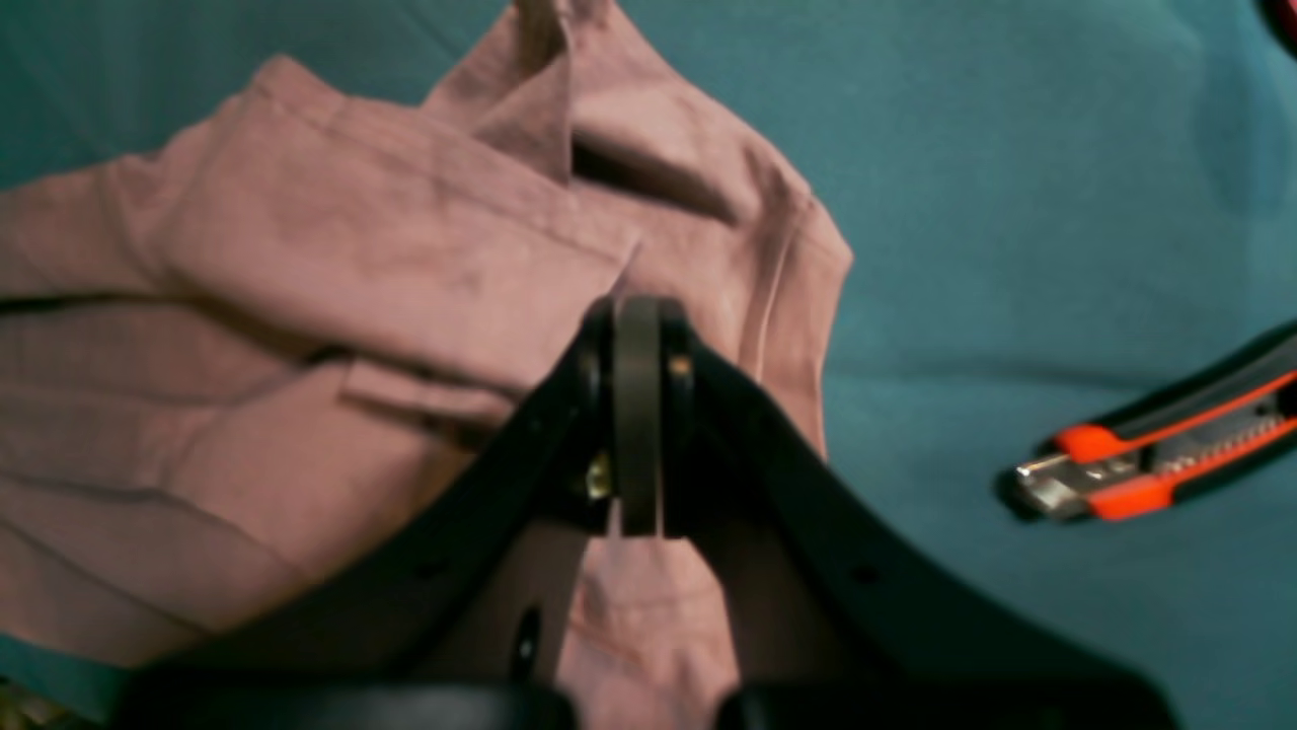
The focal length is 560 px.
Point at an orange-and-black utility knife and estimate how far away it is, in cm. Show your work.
Position in the image: (1132, 462)
Edge pixels: (1149, 396), (1194, 493)
Span in the image = sqrt((1194 - 1149)**2 + (493 - 396)**2) = 107 px
Actual span ~ 3.2 cm
Distance from the camera = focal length * actual span / span in the image = 560 * 3.2 / 107 = 16.7 cm
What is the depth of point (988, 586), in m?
0.188
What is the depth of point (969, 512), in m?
0.188
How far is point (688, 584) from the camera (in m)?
0.189
